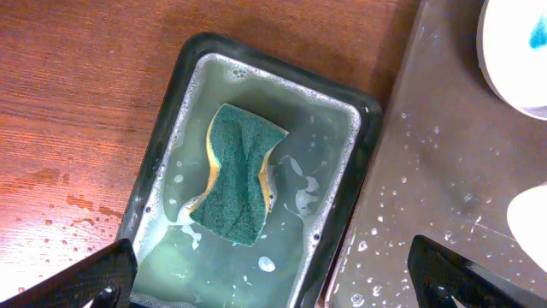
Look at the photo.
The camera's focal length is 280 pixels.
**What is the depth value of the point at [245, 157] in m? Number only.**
0.249

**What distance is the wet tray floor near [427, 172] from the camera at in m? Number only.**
0.297

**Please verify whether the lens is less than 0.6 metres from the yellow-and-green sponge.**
Yes.

